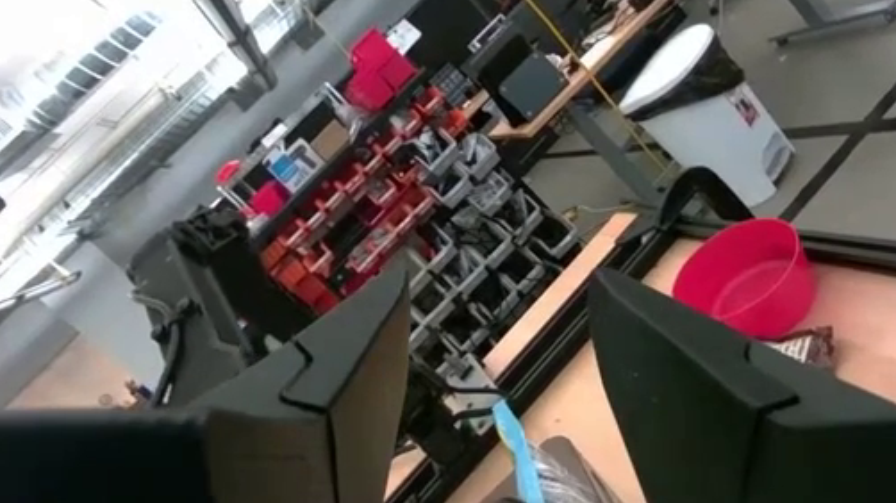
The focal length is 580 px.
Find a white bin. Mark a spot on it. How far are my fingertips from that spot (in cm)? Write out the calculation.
Where the fingertips would meet: pixel (497, 291), depth ≈ 10.9 cm
White bin: pixel (718, 132), depth ≈ 205.1 cm
Forward = object depth − fingertip depth = 205.1 − 10.9 = 194.2 cm
Right of the fingertips ≈ 97.7 cm
Down from the fingertips ≈ -23.3 cm
Distance = √(forward² + right² + down²) = √(194.2² + 97.7² + (-23.3)²) = 218.6 cm
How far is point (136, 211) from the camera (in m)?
4.72
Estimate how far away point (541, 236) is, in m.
2.35
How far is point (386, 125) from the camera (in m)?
2.26
